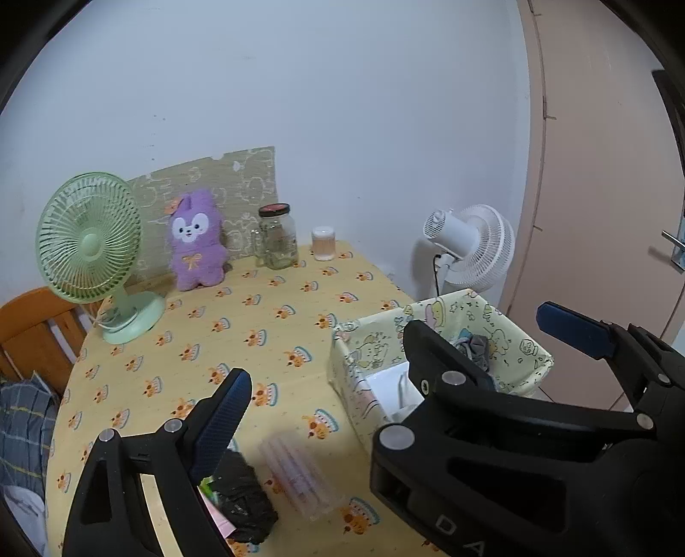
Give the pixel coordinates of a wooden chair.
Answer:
[30,326]

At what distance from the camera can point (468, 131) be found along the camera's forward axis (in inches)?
27.97

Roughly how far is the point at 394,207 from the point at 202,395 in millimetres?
711

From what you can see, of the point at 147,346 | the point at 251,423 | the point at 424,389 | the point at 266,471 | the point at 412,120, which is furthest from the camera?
the point at 412,120

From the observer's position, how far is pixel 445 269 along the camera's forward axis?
76.1 cm

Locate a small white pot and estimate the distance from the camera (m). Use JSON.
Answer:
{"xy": [323, 244], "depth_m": 0.610}

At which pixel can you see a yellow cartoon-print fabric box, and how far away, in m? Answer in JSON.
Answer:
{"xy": [368, 343], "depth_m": 0.287}

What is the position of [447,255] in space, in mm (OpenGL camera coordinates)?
(306, 131, -739)

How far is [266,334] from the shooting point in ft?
1.336

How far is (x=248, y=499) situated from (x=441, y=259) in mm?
741

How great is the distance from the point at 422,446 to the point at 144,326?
55.0 cm

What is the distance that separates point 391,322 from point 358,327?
0.127ft

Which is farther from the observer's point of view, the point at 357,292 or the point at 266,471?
the point at 357,292

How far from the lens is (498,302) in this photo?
1.239 m

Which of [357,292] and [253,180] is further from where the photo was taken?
[253,180]

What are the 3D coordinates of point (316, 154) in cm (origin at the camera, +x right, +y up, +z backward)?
(-7.3, 37.2, -59.8)

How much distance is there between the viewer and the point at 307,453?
0.242 meters

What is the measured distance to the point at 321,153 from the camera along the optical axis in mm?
601

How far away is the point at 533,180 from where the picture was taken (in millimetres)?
838

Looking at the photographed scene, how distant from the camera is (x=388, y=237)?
81.4 centimetres

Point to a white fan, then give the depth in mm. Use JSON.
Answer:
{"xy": [471, 249], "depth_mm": 701}

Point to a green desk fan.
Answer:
(90, 249)

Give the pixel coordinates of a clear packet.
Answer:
(300,480)
